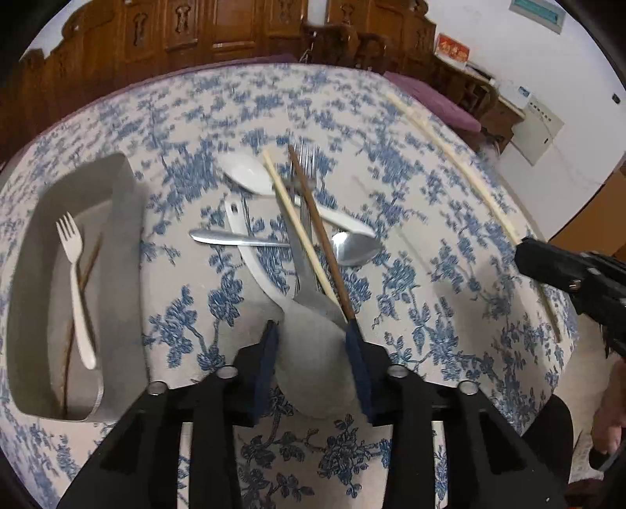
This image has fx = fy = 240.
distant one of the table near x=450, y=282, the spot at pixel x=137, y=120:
the spot at pixel x=137, y=120
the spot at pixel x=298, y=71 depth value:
42.1 cm
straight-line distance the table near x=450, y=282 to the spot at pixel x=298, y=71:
54.1 cm
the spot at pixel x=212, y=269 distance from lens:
16.4 cm
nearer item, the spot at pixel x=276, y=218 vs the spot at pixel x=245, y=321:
the spot at pixel x=245, y=321
